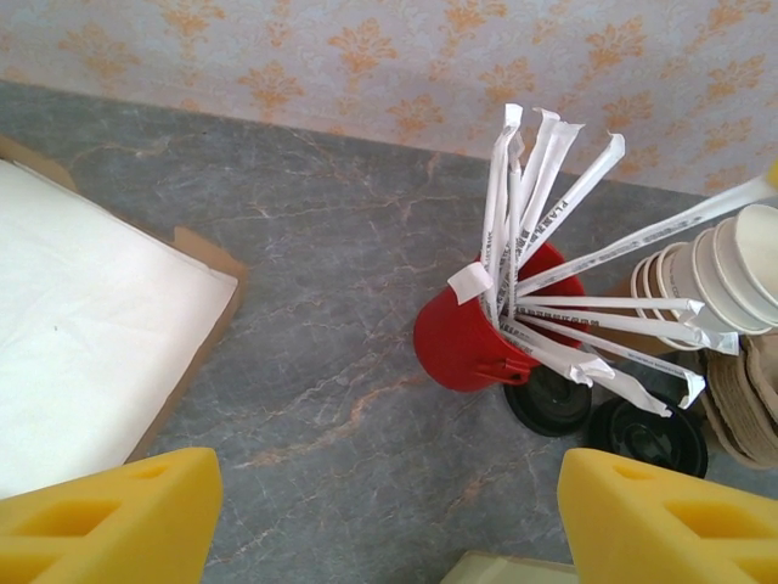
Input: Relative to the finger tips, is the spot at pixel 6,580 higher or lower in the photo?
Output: lower
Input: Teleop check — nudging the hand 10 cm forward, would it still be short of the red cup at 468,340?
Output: yes
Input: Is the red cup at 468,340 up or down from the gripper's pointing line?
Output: down
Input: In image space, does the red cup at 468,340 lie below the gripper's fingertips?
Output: no
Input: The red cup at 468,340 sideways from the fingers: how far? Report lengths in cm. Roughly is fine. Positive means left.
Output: -6
